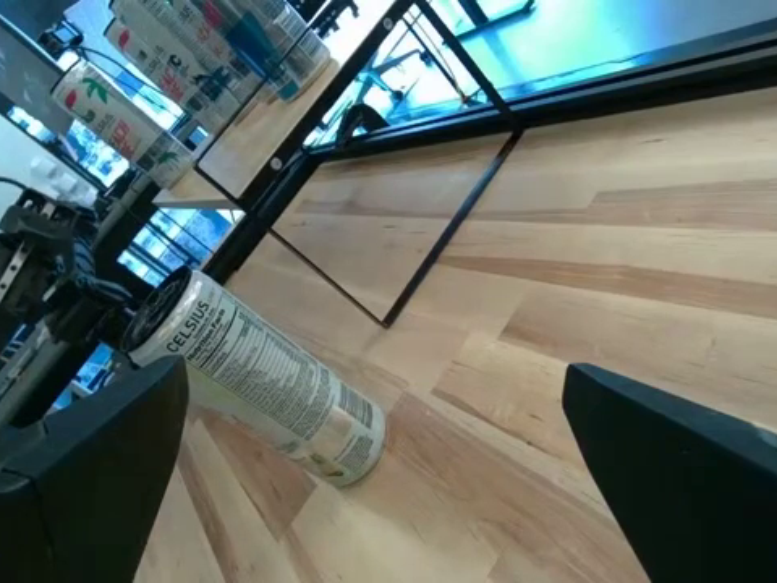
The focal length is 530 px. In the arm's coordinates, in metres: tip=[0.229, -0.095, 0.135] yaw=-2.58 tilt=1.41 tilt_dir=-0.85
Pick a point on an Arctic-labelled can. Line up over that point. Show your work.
Arctic-labelled can: pixel (258, 379)
Where the gripper would land: below the image
Offset right in the image ≈ -0.113 m
Offset up in the image ≈ 0.121 m
Image right, in the arm's axes = (cos(yaw), sin(yaw)) = (cos(-2.58), sin(-2.58)) = (-0.846, -0.533)
Image up, in the arm's axes = (-sin(yaw), cos(yaw)) = (0.533, -0.846)
Move = offset right × image right + offset up × image up = -0.113 × (-0.846, -0.533) + 0.121 × (0.533, -0.846) = (0.160, -0.042) m
Goal = tip + move = (0.229, -0.095) + (0.160, -0.042) = (0.389, -0.137) m
Length of the move = √(0.160² + (-0.042)²) = 0.165 m
Lined up before the move (within 0.02 m)? 0.165 ≥ 0.02, so no
